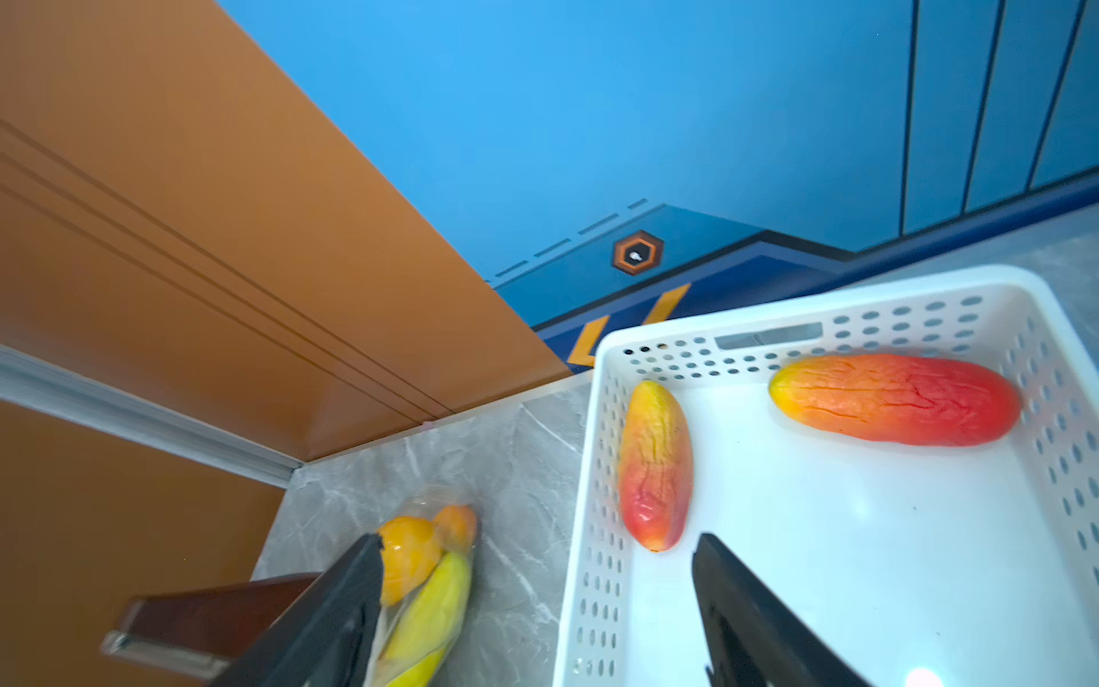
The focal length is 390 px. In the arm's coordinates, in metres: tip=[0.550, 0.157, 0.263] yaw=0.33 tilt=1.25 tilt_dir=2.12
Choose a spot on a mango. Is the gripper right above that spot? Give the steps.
Mango: at (876, 397)
Where the gripper would land: (752, 644)
Offset right in the image ≈ 0.119 m
Offset up in the image ≈ 0.110 m
Image right, in the arm's axes = (cos(yaw), sin(yaw)) = (cos(0.33), sin(0.33)) = (0.946, 0.324)
Image up, in the arm's axes = (-sin(yaw), cos(yaw)) = (-0.324, 0.946)
Move = offset right × image right + offset up × image up = 0.119 × (0.946, 0.324) + 0.110 × (-0.324, 0.946) = (0.077, 0.143) m
Goal = tip + move = (0.550, 0.157) + (0.077, 0.143) = (0.627, 0.300) m
Length of the move = √(0.077² + 0.143²) = 0.162 m
Lined up (within 0.02 m)? 0.162 ≥ 0.02, so no
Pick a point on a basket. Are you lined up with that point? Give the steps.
Basket: at (929, 554)
Where the gripper would land: (752, 644)
Offset right in the image ≈ 0.109 m
Offset up in the image ≈ 0.035 m
Image right, in the arm's axes = (cos(yaw), sin(yaw)) = (cos(0.33), sin(0.33)) = (0.946, 0.324)
Image up, in the arm's axes = (-sin(yaw), cos(yaw)) = (-0.324, 0.946)
Move = offset right × image right + offset up × image up = 0.109 × (0.946, 0.324) + 0.035 × (-0.324, 0.946) = (0.092, 0.068) m
Goal = tip + move = (0.550, 0.157) + (0.092, 0.068) = (0.642, 0.225) m
Length of the move = √(0.092² + 0.068²) = 0.114 m
Lined up (within 0.02 m)? 0.114 ≥ 0.02, so no
